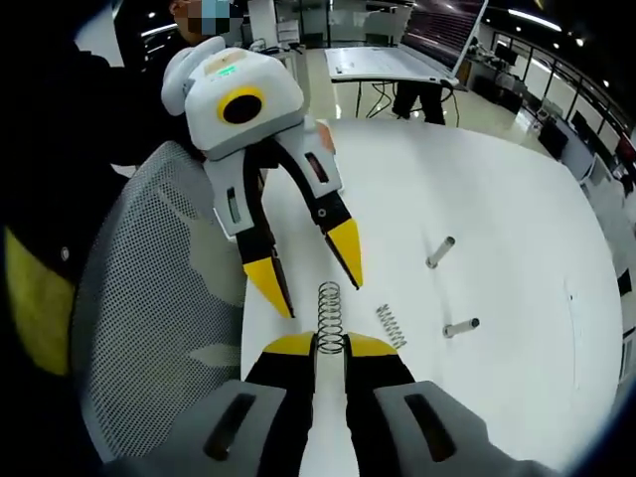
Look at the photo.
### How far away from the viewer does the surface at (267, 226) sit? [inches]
Close to 5.9 in.

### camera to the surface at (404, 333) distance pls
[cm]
About 20.8 cm from the camera.

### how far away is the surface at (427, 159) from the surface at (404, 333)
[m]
It's about 0.319 m.

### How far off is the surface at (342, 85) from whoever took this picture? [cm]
Estimated at 237.8 cm.

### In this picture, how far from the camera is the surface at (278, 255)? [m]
0.266 m, roughly.

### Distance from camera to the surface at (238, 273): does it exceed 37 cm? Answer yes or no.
No.

